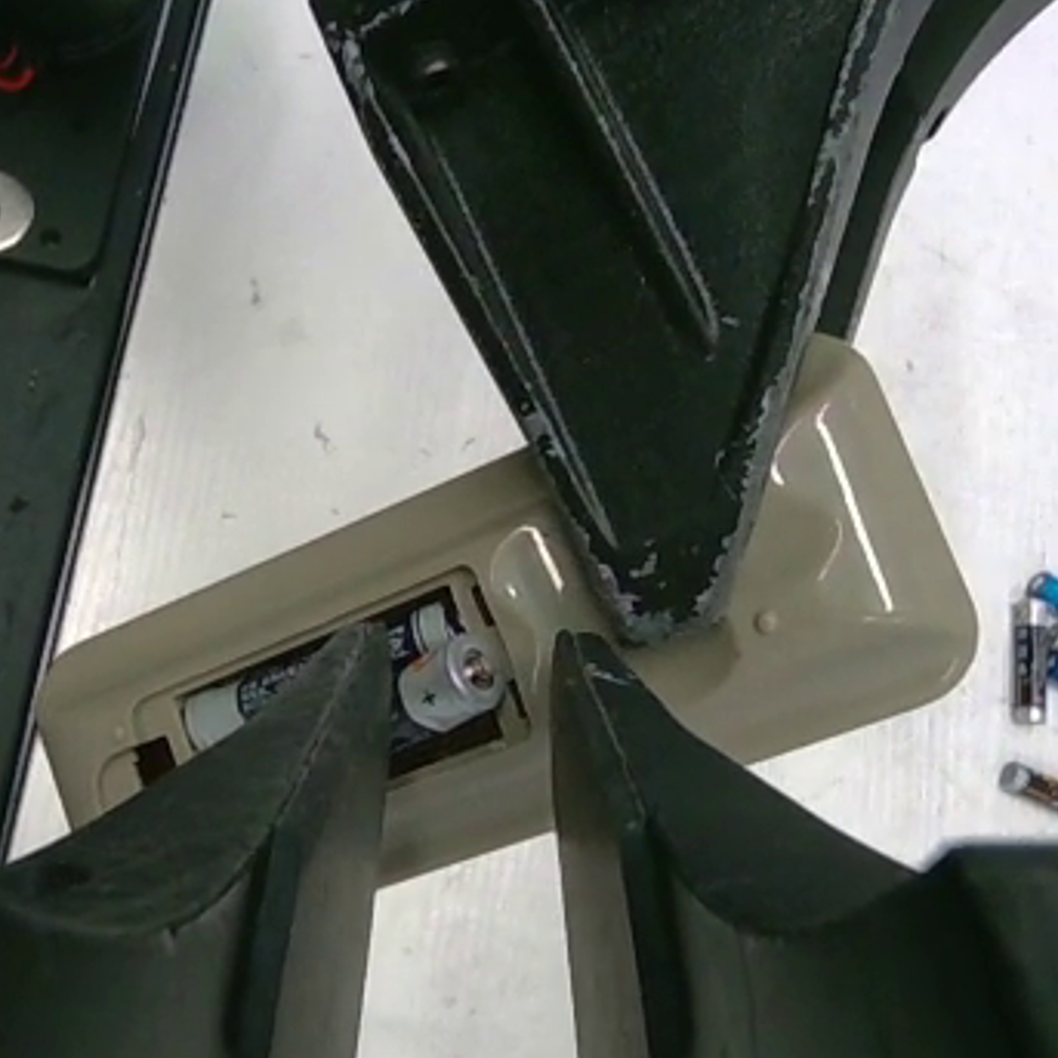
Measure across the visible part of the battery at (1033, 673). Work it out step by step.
Physical size ≈ 4.2 cm
Endpoints: (1033, 599), (1033, 723)
Apparent size = 723 − 599 = 124 px
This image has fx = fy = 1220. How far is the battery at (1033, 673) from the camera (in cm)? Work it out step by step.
Depth = focal length × physical size / apparent size = 1220 × 4.2 / 124 = 41.3 cm
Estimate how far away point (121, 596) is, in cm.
36.9
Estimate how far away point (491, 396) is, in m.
0.41
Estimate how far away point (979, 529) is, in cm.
42.9
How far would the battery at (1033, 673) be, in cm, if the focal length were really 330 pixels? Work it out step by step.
Depth = focal length × physical size / apparent size = 330 × 4.2 / 124 = 11.2 cm
